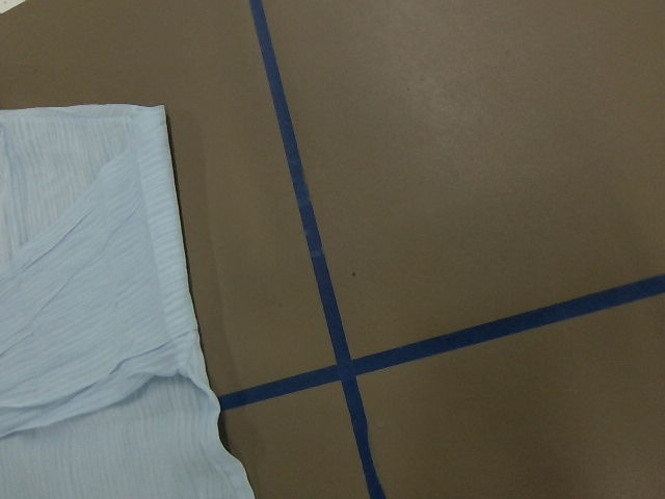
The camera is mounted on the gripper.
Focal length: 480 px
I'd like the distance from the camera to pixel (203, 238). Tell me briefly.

0.351 metres, roughly.

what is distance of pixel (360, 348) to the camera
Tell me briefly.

Estimated at 0.304 metres.

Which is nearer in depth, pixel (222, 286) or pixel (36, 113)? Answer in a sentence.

Pixel (222, 286) is closest.

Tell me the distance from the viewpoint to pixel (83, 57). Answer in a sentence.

I'd say 0.418 metres.

